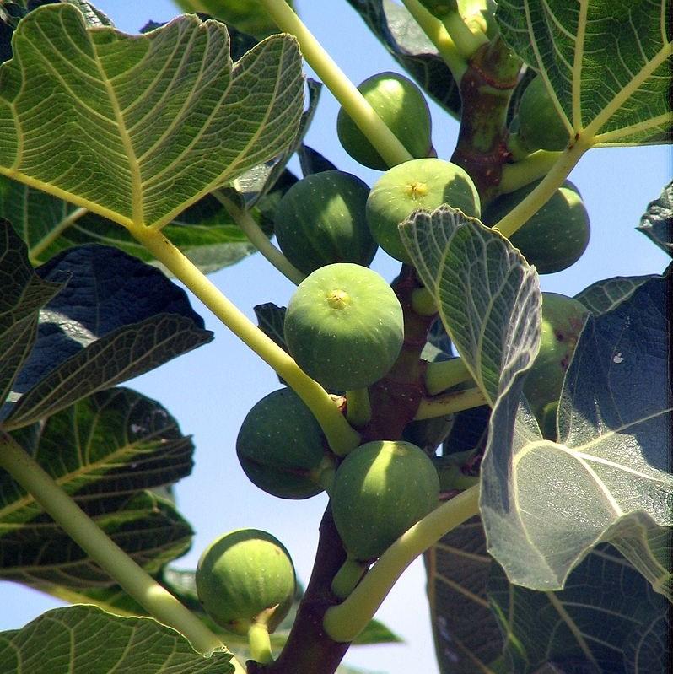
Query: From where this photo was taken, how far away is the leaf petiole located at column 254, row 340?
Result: 519 millimeters.
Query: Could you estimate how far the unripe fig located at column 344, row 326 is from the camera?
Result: 496 millimeters.
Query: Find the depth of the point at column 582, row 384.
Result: 523 millimeters.
